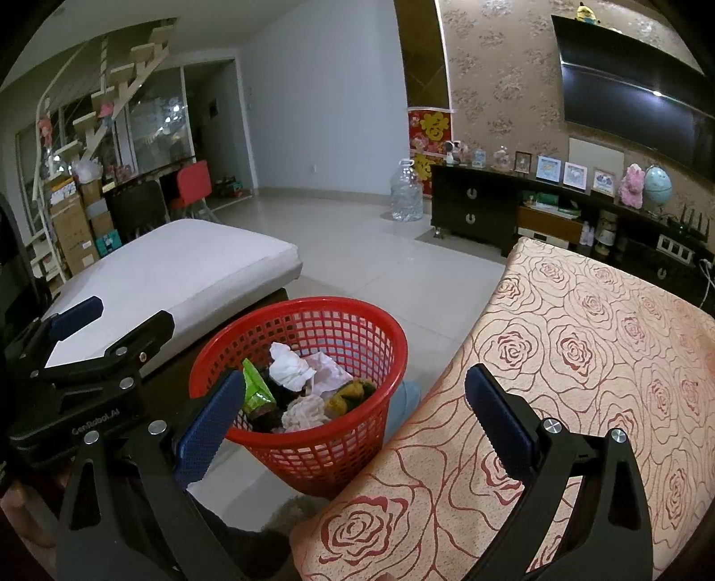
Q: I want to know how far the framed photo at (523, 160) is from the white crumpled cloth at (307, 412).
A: I'd say 145.0 cm.
